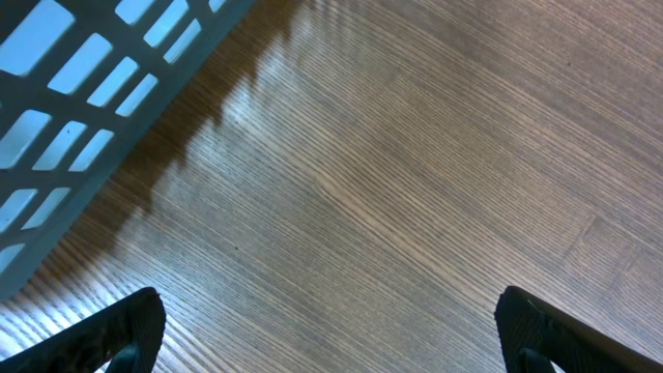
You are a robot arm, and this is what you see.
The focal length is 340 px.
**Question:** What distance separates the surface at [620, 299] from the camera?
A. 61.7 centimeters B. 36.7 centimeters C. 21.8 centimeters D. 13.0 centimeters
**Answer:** C.

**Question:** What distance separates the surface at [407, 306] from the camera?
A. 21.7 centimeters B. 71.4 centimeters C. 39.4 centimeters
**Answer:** A.

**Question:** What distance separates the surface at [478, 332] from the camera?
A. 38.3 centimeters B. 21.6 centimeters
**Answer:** B.

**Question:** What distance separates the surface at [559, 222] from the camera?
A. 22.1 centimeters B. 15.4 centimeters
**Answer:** A.

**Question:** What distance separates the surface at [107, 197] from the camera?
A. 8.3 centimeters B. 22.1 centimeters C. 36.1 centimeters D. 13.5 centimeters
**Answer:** B.

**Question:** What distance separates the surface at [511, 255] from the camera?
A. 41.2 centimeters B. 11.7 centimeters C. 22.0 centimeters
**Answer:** C.

